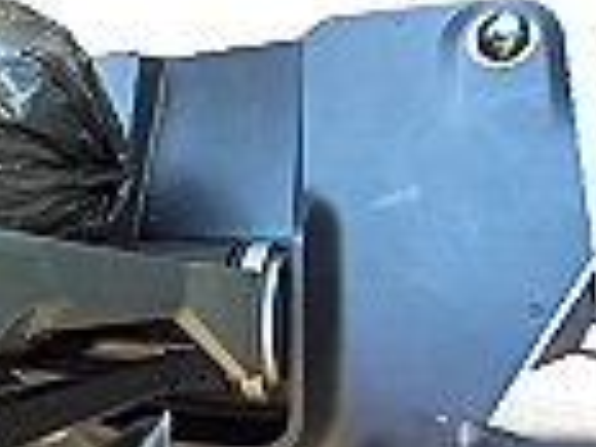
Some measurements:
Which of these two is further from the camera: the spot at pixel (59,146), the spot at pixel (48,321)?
The spot at pixel (59,146).

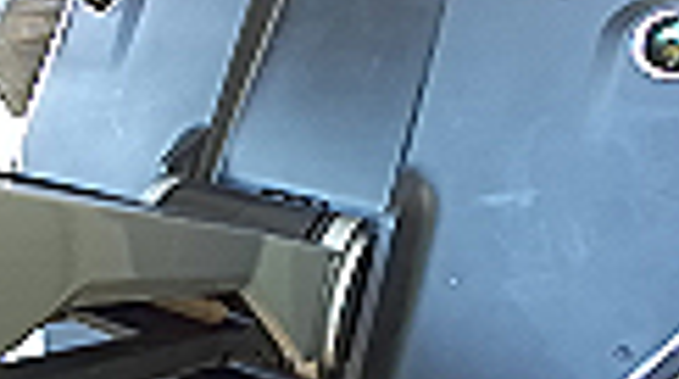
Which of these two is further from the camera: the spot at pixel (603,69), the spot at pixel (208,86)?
The spot at pixel (208,86).

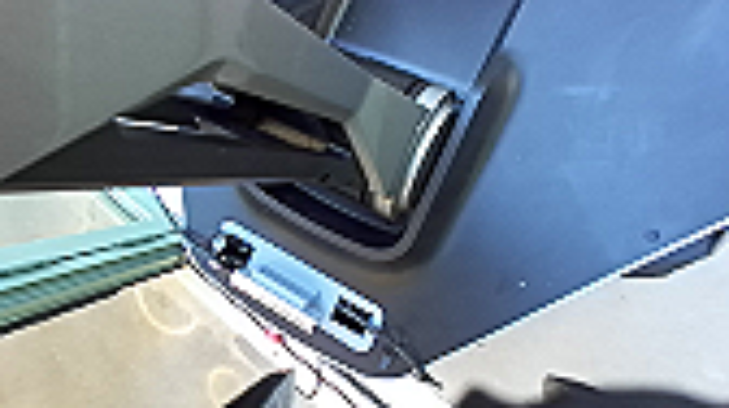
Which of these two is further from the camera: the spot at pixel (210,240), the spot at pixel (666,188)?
The spot at pixel (210,240).

